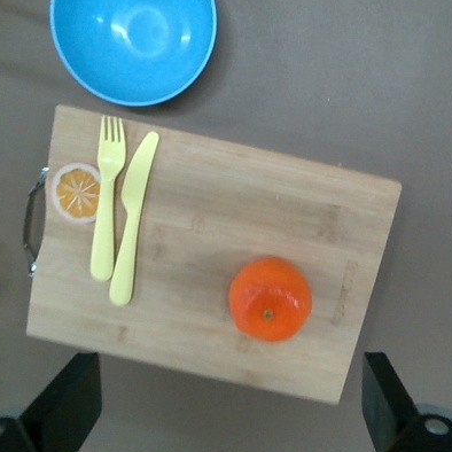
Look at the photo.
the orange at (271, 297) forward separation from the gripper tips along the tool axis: 215 mm.
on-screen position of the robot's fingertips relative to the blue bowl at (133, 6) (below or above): Below.
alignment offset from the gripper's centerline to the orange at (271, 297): Right 19 mm / down 46 mm.
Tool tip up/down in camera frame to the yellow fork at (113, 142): Up.
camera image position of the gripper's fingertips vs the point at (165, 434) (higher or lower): Higher.
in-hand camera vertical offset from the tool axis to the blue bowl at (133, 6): Up 209 mm.
